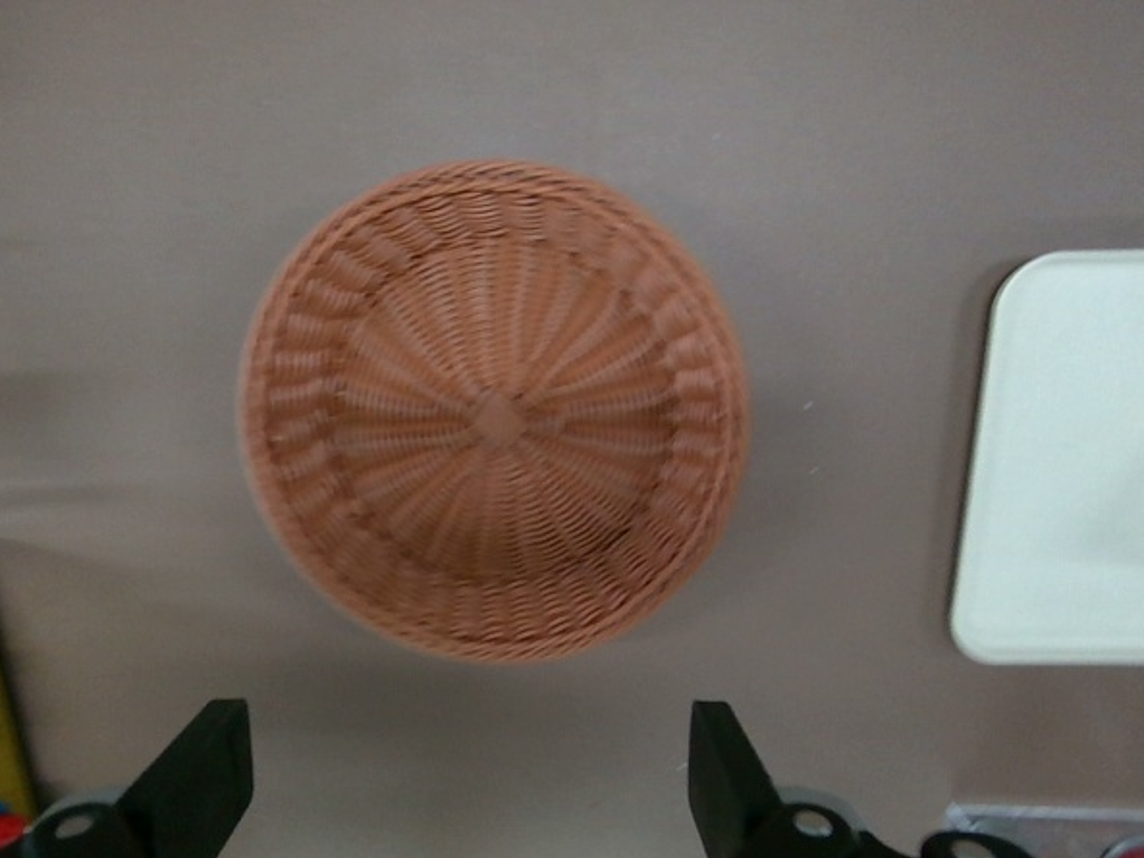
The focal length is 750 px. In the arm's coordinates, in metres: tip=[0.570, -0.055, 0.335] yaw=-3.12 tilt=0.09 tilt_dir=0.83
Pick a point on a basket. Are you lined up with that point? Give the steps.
Basket: at (492, 409)
Going straight down, the gripper lands at: (539, 440)
Error right in the picture ≈ -0.030 m
Error up in the picture ≈ 0.020 m
Picture right, in the arm's axes = (cos(yaw), sin(yaw)) = (cos(-3.12), sin(-3.12)) = (-1.000, -0.022)
Picture up, in the arm's axes = (-sin(yaw), cos(yaw)) = (0.022, -1.000)
Move = error right * picture right + error up * picture up = -0.030 * (-1.000, -0.022) + 0.020 * (0.022, -1.000) = (0.030, -0.019) m
New position = tip + move = (0.570, -0.055) + (0.030, -0.019) = (0.600, -0.074) m
Length of the move = sqrt(0.030^2 + (-0.019)^2) = 0.036 m
Lined up (within 0.02 m)? 0.036 >= 0.02, so no
